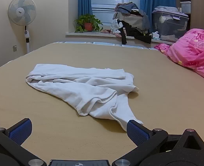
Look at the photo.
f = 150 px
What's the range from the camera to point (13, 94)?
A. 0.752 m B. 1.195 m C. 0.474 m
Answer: C
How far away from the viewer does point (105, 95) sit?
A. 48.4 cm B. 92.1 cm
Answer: A
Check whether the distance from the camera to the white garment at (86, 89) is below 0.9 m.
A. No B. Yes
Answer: B
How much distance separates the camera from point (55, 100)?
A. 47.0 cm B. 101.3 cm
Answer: A
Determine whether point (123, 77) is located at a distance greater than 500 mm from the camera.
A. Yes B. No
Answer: A
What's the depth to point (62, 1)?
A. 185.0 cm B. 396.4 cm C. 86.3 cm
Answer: A
